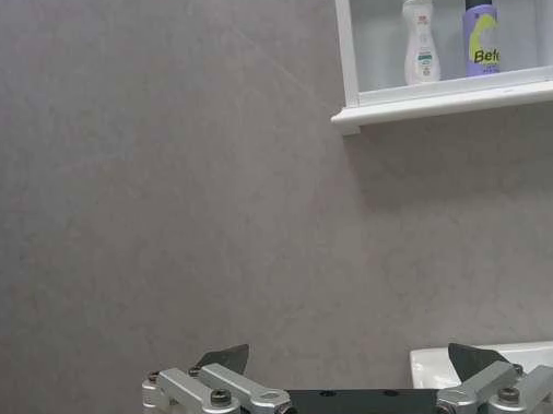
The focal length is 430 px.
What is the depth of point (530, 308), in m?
0.679
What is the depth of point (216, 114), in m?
0.695
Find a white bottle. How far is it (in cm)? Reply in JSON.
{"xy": [421, 68], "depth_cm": 57.3}
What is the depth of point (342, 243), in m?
0.702
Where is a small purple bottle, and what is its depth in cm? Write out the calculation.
Position in the image: (482, 51)
Endpoints: (463, 31), (496, 29)
Size in the image = √((496 - 463)² + (31 - 29)²) = 33 px
Real size ≈ 4.1 cm
Distance from the camera = focal length · real size / size in the image = 430 · 4.1 / 33 = 53.4 cm
